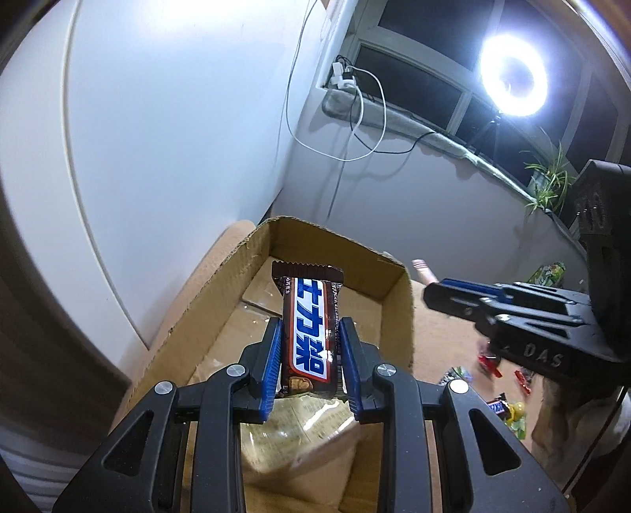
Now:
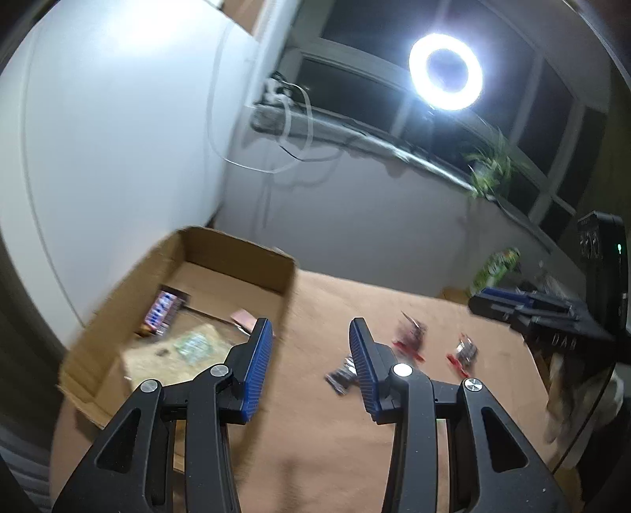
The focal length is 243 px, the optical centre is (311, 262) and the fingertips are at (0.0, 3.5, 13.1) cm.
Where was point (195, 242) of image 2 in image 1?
[285, 234]
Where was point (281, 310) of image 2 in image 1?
[382, 320]
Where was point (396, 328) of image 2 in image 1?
[478, 342]
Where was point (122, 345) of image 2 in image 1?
[202, 365]
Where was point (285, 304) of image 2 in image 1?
[389, 315]
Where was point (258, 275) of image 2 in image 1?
[358, 279]
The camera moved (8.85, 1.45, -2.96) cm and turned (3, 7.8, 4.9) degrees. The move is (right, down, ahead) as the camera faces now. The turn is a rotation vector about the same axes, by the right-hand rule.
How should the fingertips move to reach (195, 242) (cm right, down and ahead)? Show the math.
In image 1: (285, 234)
Lens distortion: too large to triangulate
Depth by eye ≈ 30.4 cm
Right of the camera ≈ -15.7 cm
Down from the camera ≈ -2.8 cm
From the fingertips = (right, down, depth) - fingertips = (-15.7, -2.8, 30.4) - (0.0, 3.5, 13.1) = (-15.7, -6.3, 17.3) cm
Between the fingers? no
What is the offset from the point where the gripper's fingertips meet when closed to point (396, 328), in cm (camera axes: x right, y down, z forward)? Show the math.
In image 1: (478, 342)
Lens distortion: too large to triangulate
Depth by eye ≈ 34.6 cm
Right of the camera ≈ 13.1 cm
Down from the camera ≈ 10.2 cm
From the fingertips = (right, down, depth) - fingertips = (13.1, 10.2, 34.6) - (0.0, 3.5, 13.1) = (13.1, 6.7, 21.5) cm
Between the fingers? no
